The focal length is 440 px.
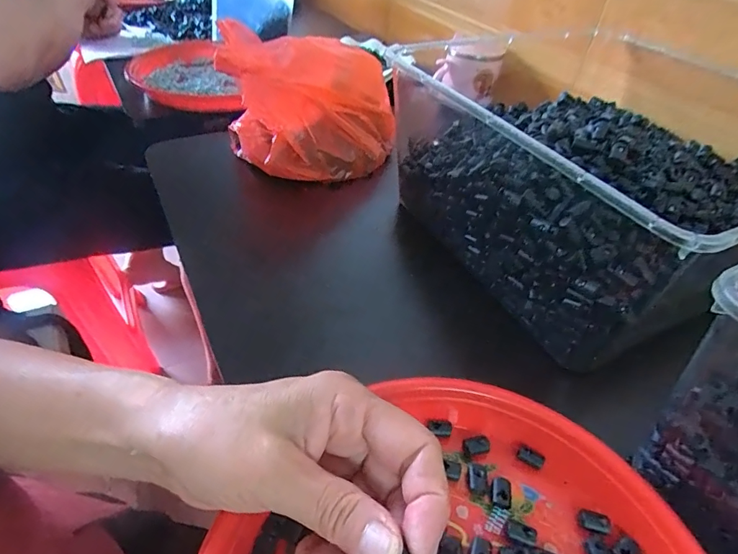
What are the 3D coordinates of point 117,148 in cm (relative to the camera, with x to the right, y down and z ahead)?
(-50.0, -25.5, 87.0)

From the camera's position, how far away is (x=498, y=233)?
1.076 ft

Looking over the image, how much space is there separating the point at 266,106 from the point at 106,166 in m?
0.608

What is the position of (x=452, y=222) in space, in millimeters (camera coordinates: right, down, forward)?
(72, -48, 378)

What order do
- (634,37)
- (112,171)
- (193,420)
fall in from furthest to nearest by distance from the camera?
1. (112,171)
2. (634,37)
3. (193,420)

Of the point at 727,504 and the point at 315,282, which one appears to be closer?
the point at 727,504

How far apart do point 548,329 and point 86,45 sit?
0.850 meters

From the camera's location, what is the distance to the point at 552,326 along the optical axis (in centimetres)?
31.1

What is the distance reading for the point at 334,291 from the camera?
1.839 ft

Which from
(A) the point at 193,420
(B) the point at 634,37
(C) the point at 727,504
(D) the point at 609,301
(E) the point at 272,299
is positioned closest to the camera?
(A) the point at 193,420

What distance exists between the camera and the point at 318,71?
459 millimetres

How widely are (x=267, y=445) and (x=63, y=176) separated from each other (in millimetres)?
928

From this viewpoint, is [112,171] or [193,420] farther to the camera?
[112,171]

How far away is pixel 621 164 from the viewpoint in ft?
0.991

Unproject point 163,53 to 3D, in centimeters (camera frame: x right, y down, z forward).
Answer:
(-33.9, -36.9, 72.3)

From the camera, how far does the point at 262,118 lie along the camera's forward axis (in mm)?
454

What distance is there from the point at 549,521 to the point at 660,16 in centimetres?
55.6

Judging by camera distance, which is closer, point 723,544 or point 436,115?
point 723,544

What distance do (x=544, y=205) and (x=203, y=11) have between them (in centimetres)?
90.4

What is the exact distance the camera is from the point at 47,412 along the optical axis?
0.218 meters

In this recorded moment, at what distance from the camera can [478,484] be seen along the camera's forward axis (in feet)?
0.798

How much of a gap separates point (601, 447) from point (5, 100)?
1.058m

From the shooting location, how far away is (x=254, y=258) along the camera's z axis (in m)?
0.591
